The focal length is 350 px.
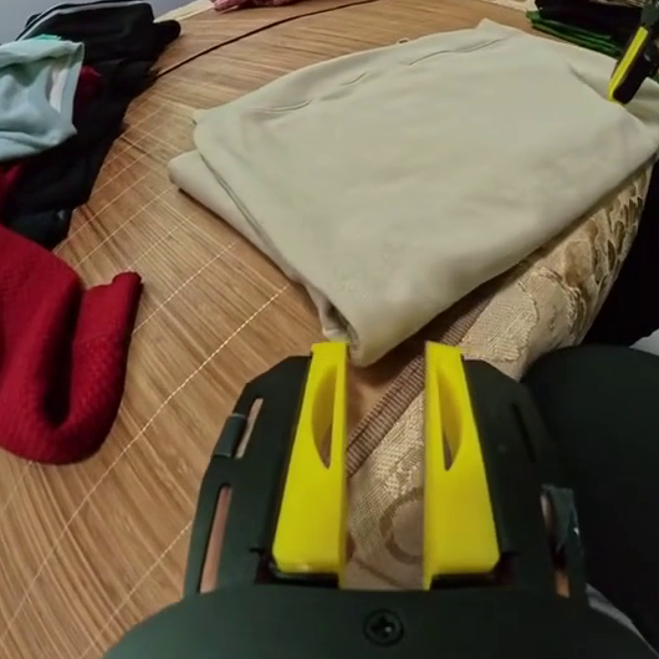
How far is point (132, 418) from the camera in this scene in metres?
0.203

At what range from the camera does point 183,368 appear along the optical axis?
0.705 ft

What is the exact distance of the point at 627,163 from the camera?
0.241 metres

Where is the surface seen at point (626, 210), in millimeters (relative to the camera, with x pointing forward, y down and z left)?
(257, -127, -289)

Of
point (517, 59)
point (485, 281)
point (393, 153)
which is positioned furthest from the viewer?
point (517, 59)

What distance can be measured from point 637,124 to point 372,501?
1.530 feet

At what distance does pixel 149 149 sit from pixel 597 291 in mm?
516

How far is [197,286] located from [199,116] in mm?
218

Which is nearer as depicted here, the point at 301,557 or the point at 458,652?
the point at 458,652

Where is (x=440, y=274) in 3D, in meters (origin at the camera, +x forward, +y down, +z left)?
(0.189, -0.032, -0.062)

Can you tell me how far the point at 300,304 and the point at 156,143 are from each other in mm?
343

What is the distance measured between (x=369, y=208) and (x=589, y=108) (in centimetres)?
30.1

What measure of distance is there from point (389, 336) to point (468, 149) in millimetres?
179

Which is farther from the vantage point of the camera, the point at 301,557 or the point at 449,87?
the point at 449,87

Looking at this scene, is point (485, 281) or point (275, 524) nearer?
point (275, 524)

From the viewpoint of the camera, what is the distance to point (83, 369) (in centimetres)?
21.2

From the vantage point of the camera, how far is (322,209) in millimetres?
225

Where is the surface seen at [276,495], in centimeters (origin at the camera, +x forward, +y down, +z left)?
(7.3, 3.7, 1.3)

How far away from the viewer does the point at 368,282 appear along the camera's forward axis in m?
0.186

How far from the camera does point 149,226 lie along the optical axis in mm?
298

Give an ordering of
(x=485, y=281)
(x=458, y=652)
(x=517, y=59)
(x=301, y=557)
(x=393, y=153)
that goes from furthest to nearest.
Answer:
1. (x=517, y=59)
2. (x=393, y=153)
3. (x=485, y=281)
4. (x=301, y=557)
5. (x=458, y=652)

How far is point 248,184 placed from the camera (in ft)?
0.793

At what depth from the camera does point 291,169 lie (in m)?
0.251
